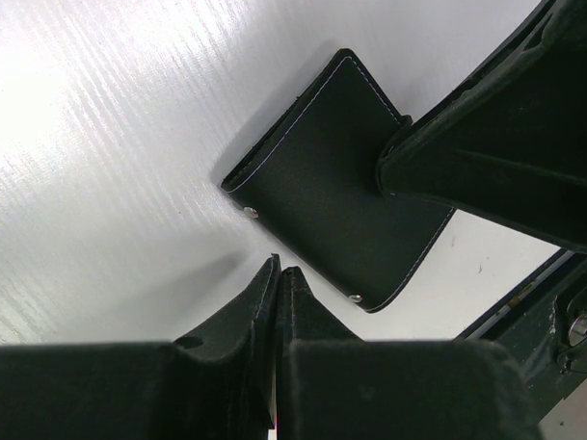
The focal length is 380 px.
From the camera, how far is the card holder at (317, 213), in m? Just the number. 0.165
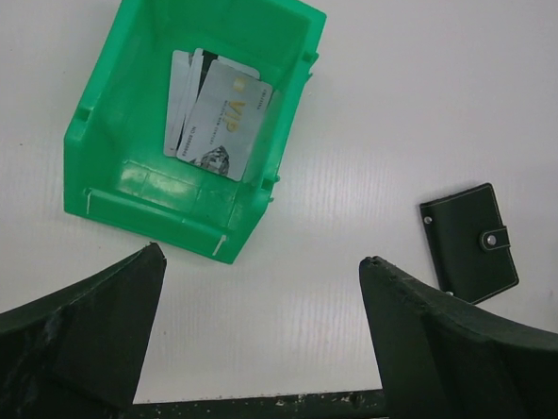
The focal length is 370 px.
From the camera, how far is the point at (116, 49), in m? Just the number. 0.209
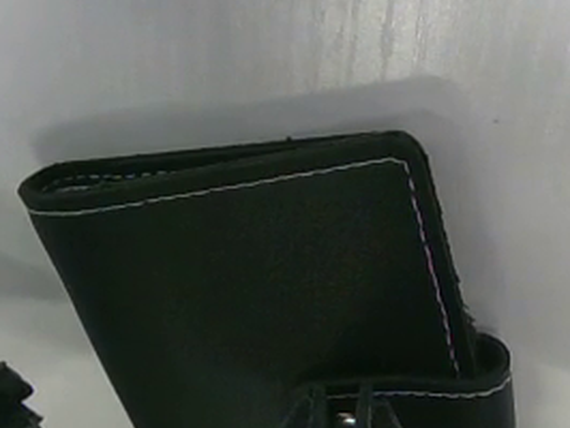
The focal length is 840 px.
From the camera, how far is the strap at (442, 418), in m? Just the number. 0.144
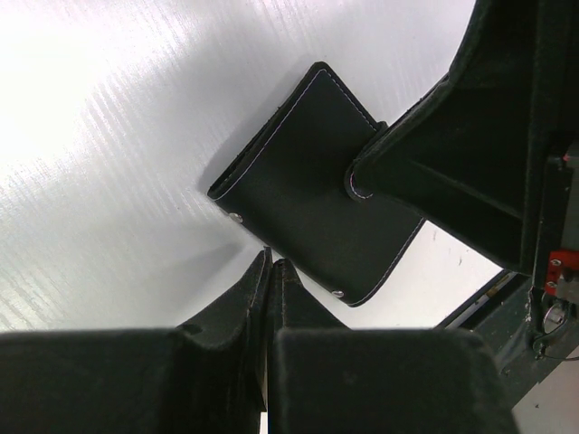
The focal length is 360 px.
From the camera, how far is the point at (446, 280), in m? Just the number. 0.244
